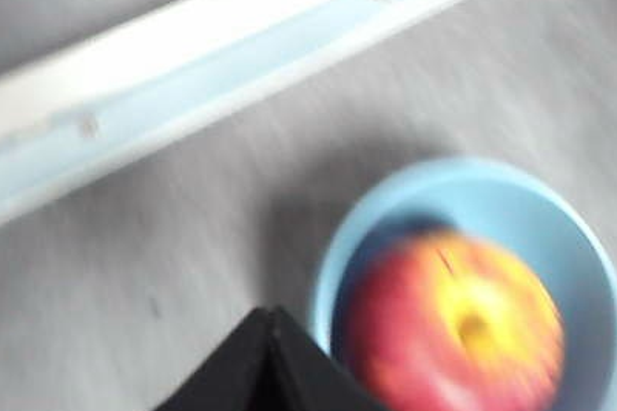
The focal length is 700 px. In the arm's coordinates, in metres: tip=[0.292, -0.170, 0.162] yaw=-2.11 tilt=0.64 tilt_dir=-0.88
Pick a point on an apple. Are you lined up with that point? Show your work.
Apple: pixel (452, 332)
Where the gripper would land if it went straight down: (174, 360)
Error right in the picture ≈ 0.086 m
Error up in the picture ≈ 0.008 m
Picture right, in the arm's axes = (cos(yaw), sin(yaw)) = (cos(-2.11), sin(-2.11)) = (-0.513, -0.858)
Picture up, in the arm's axes = (-sin(yaw), cos(yaw)) = (0.858, -0.513)
Move = error right × picture right + error up × picture up = 0.086 × (-0.513, -0.858) + 0.008 × (0.858, -0.513) = (-0.037, -0.078) m
Target = tip + move = (0.292, -0.170) + (-0.037, -0.078) = (0.255, -0.248) m
Length of the move = √((-0.037)² + (-0.078)²) = 0.086 m
Lined up (within 0.02 m)? 0.086 ≥ 0.02, so no
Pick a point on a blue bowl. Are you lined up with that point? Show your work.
Blue bowl: pixel (491, 201)
Where the gripper would land if it went straight down: (174, 360)
Error right in the picture ≈ 0.118 m
Error up in the picture ≈ 0.060 m
Picture right, in the arm's axes = (cos(yaw), sin(yaw)) = (cos(-2.11), sin(-2.11)) = (-0.513, -0.858)
Picture up, in the arm's axes = (-sin(yaw), cos(yaw)) = (0.858, -0.513)
Move = error right × picture right + error up × picture up = 0.118 × (-0.513, -0.858) + 0.060 × (0.858, -0.513) = (-0.009, -0.132) m
Target = tip + move = (0.292, -0.170) + (-0.009, -0.132) = (0.283, -0.302) m
Length of the move = √((-0.009)² + (-0.132)²) = 0.132 m
Lined up (within 0.02 m)? 0.132 ≥ 0.02, so no
